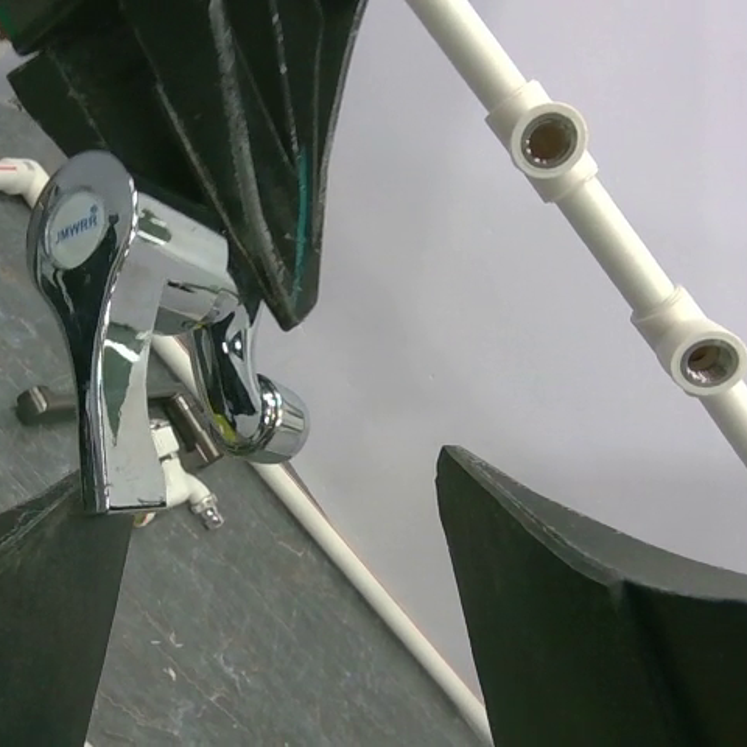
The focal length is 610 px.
Question: Suppose the planner flips the frame vertically. Which side, right or left, holds the shiny silver faucet?
Answer: Left.

Question: Hooking the shiny silver faucet and towing it leftward across the picture would take it which way, away from the centre or toward the centre?
Answer: Away from the centre.

